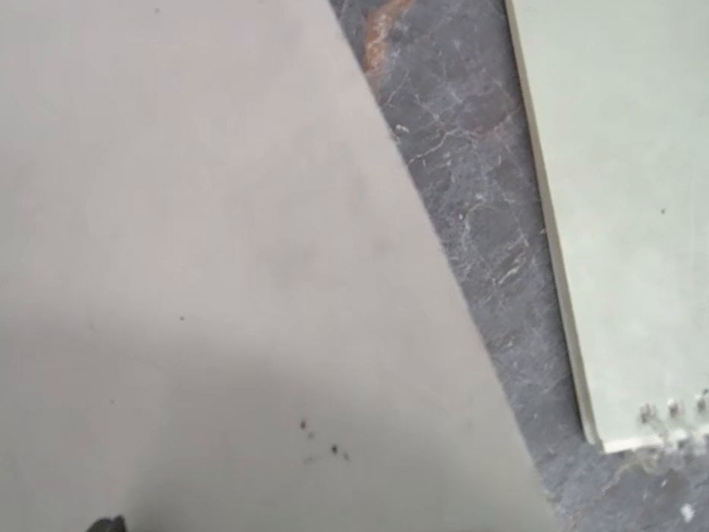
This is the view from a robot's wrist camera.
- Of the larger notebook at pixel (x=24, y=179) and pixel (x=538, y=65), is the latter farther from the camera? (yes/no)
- yes
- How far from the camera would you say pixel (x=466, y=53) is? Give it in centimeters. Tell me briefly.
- Along the camera's viewing axis, pixel (x=466, y=53) is 17.5 cm out.
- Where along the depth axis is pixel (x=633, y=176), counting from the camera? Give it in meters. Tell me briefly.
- Measured from the camera, pixel (x=633, y=176) is 0.177 m away.
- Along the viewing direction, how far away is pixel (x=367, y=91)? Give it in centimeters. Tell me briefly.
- Pixel (x=367, y=91) lies at roughly 16.0 cm from the camera.
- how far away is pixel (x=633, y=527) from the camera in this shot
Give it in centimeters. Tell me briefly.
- From where the picture was taken, pixel (x=633, y=527) is about 16.6 cm away.
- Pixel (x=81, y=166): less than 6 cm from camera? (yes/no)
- no
